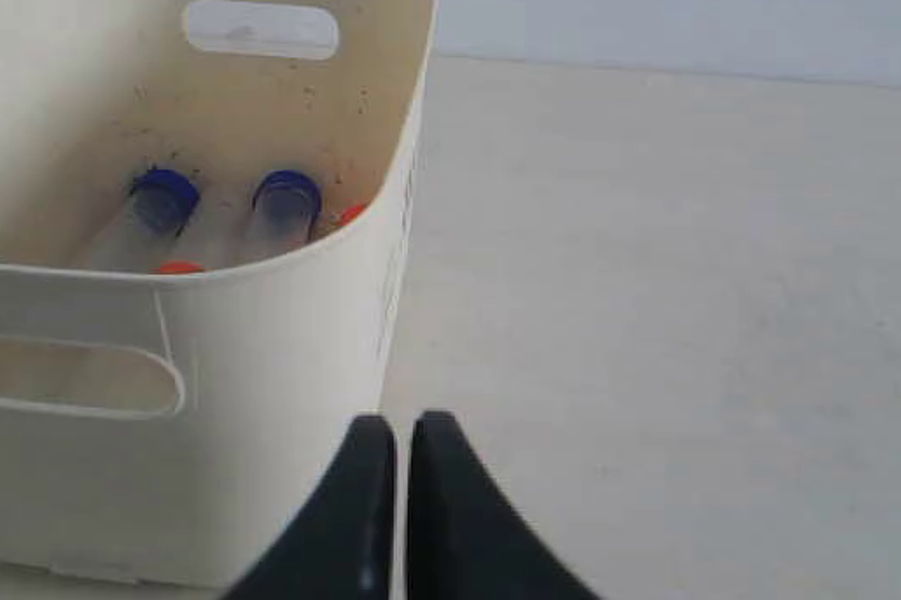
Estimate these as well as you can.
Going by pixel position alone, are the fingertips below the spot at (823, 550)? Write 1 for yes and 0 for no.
0.
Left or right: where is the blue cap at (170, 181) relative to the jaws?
In this image, the blue cap at (170, 181) sits on the gripper's left.
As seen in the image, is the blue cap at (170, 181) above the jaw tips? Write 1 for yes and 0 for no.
1.
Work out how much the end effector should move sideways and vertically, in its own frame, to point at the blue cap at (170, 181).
The alignment correction needed for the blue cap at (170, 181) in the gripper's own frame is 12.1 centimeters to the left and 5.4 centimeters down.
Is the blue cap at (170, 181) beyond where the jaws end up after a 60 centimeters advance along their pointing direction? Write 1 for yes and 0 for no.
0
